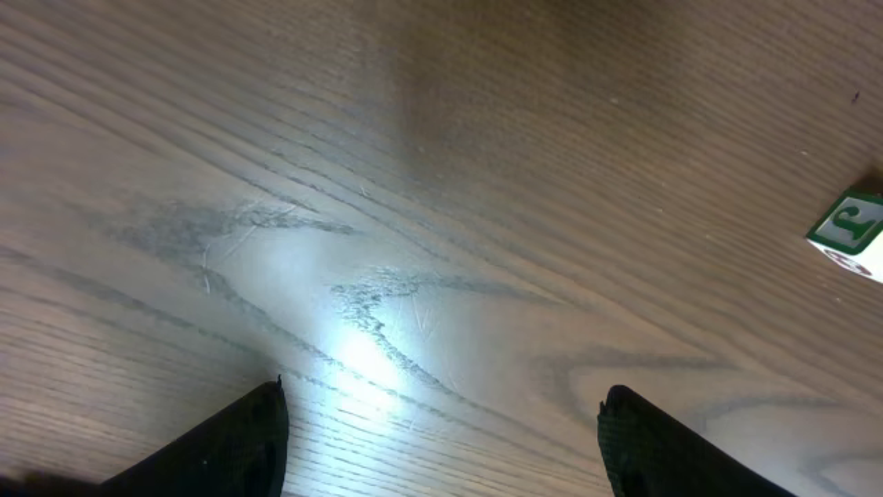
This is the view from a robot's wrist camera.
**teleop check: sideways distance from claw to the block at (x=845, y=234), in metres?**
0.193 to the right

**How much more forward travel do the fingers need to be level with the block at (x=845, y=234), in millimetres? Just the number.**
124

